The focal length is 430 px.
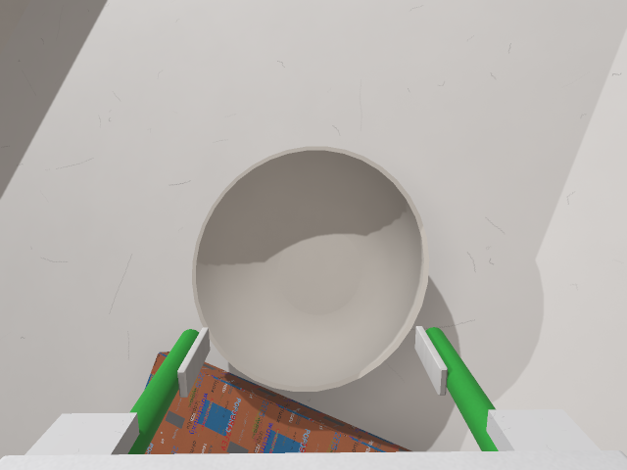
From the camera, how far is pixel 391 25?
13.66 inches

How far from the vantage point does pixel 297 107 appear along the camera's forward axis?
35.5 cm

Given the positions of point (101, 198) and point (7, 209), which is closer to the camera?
point (101, 198)

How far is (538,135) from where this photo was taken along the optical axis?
0.965 feet

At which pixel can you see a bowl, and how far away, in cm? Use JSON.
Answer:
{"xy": [311, 268], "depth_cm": 31.4}

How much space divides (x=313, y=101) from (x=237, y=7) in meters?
0.134

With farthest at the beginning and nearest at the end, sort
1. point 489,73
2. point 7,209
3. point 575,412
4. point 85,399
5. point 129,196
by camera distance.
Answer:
1. point 7,209
2. point 129,196
3. point 85,399
4. point 489,73
5. point 575,412

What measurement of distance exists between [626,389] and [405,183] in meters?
0.183

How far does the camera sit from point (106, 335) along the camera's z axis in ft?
1.169

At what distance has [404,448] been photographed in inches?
10.64

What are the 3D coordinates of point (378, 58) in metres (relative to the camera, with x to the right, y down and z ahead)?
(0.052, -0.142, 0.344)

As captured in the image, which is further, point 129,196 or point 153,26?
point 153,26

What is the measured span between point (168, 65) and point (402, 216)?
0.915 ft

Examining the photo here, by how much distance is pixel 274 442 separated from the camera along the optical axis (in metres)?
0.270

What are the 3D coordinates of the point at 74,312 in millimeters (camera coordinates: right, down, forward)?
(-207, 68, 371)

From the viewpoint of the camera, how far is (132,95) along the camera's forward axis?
16.16 inches

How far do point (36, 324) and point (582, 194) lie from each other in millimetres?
447

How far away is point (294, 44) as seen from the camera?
14.58 inches
